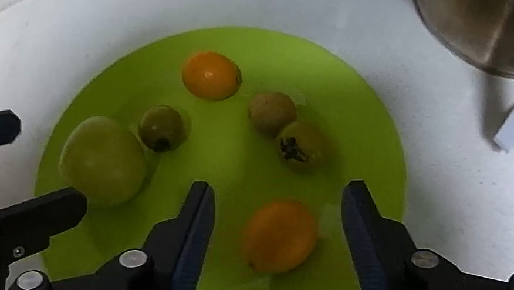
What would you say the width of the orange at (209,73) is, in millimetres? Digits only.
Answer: 38
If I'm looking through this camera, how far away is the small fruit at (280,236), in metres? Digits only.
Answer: 0.153
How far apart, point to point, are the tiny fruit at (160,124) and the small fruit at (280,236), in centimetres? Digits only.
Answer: 9.5
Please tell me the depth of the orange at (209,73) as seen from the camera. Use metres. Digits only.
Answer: 0.222
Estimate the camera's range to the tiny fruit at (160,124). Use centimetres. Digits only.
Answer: 20.0
